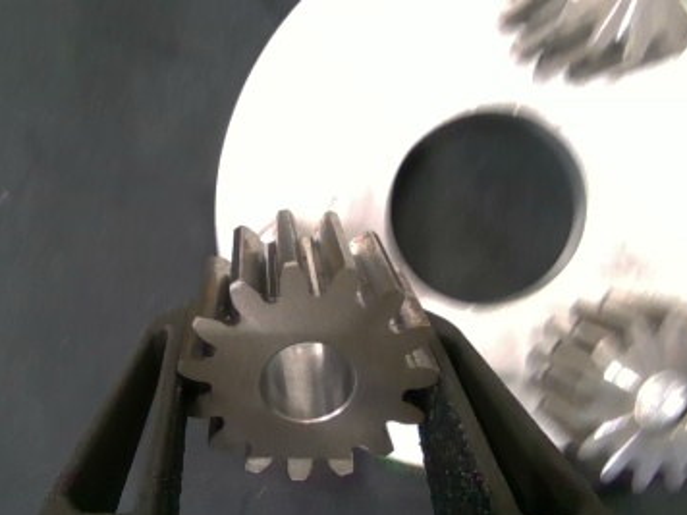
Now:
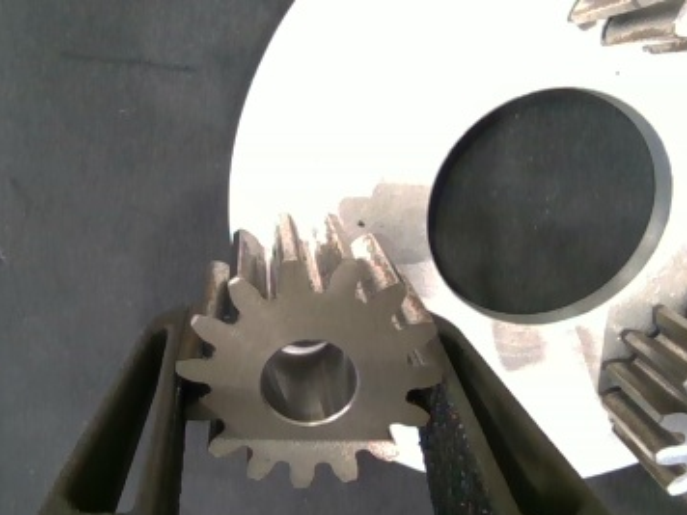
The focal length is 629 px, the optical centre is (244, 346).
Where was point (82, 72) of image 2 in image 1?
[104, 57]
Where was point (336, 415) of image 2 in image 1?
moved
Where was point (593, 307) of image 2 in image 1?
[526, 298]
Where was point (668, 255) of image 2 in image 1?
[585, 257]
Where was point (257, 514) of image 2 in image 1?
[216, 487]
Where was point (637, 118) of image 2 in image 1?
[561, 143]
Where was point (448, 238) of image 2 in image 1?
[405, 231]
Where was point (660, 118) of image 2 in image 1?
[579, 143]
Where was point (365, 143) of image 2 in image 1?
[340, 140]
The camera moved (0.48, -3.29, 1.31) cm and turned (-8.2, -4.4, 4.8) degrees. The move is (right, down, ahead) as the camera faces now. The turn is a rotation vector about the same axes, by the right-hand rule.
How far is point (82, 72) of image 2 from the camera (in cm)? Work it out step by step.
Match in image 1: (104, 57)
Lens distortion: small
Without the rotation = (104, 57) rotated by (8.2, 4.4, -4.8) degrees = (116, -43)
Shift in y = -43 - 72 = -115 px
Pixels from centre = -43 - 346 = -389 px
Depth = (focal length × move down - pixels from centre × move ahead) / shift = (629 × (-3.29) - (-389) × 1.31) / (-115) = (-2069.41 - (-509.59)) / (-115) = -1559.82 / (-115) = 13.6 cm
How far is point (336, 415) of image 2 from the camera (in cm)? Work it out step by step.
Match in image 1: it moved, so can't triangulate
Depth ≈ 10.3 cm
